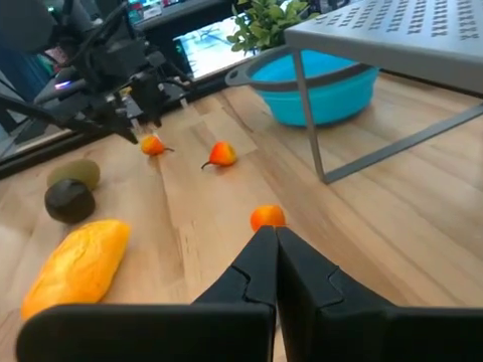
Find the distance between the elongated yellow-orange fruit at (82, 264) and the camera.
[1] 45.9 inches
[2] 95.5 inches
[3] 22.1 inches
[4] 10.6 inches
[4] 10.6 inches
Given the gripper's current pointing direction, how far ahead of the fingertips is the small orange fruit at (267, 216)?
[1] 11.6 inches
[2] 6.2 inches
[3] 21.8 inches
[2] 6.2 inches
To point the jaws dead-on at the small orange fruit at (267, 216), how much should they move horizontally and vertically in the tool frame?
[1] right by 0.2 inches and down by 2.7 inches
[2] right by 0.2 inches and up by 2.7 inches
[1] right by 0.2 inches and down by 2.7 inches
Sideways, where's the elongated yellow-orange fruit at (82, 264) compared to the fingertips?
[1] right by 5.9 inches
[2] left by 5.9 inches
[2] left by 5.9 inches
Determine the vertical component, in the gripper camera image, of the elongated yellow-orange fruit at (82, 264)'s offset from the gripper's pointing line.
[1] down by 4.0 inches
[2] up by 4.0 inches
[1] down by 4.0 inches
